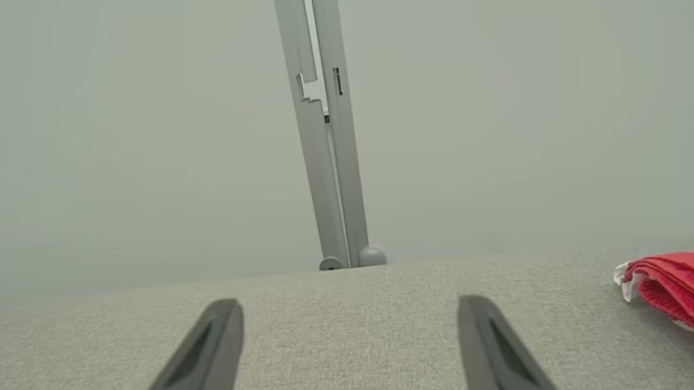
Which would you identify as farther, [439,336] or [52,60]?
[52,60]

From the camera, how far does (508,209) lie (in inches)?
28.46

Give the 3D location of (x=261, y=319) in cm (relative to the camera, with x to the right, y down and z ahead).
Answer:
(-6.3, 9.2, 39.0)

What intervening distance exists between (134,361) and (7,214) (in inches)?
21.88

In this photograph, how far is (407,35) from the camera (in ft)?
2.235

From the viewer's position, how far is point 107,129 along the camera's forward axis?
73.4 cm

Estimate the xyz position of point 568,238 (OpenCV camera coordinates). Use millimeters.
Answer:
(294, 60, 727)

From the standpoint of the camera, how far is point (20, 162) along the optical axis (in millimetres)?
754

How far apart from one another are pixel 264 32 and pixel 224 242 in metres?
0.284

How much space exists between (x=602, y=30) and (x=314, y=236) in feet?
1.409

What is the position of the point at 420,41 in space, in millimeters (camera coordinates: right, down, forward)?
(87, -181, 681)

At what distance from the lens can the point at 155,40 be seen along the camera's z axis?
700 mm

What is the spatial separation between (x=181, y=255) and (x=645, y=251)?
0.588 meters

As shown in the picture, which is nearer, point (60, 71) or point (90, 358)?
point (90, 358)

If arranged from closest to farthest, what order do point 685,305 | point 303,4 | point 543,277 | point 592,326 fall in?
point 685,305
point 592,326
point 543,277
point 303,4

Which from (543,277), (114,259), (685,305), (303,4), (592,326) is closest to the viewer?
(685,305)

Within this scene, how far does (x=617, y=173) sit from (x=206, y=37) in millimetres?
540

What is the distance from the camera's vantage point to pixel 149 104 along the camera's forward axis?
28.46 inches

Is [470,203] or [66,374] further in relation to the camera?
[470,203]

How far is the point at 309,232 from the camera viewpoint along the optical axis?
0.753 metres

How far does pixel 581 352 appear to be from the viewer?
1.023 ft

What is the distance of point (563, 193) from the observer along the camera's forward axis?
712 millimetres

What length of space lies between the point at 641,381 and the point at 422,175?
460 millimetres
